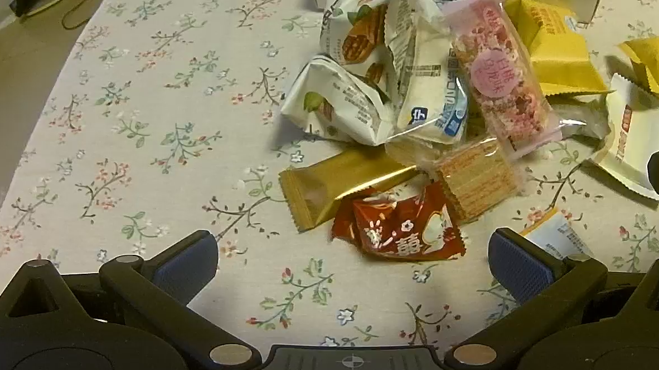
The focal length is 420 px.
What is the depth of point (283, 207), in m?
0.25
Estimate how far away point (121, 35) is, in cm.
39.0
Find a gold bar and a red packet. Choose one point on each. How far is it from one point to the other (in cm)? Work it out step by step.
Gold bar: at (337, 186), depth ≈ 24.7 cm
Red packet: at (401, 231), depth ≈ 20.1 cm
Gap across the image ≈ 3.7 cm
Depth gap = 24.7 − 20.1 = 4.6 cm
Distance = √(gap across the image² + depth gap²) = √(3.7² + 4.6²) = 5.9 cm
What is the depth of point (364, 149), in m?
0.26
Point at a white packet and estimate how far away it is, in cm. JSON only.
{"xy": [635, 139], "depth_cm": 23.3}
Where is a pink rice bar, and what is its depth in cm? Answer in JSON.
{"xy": [507, 67], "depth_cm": 22.0}
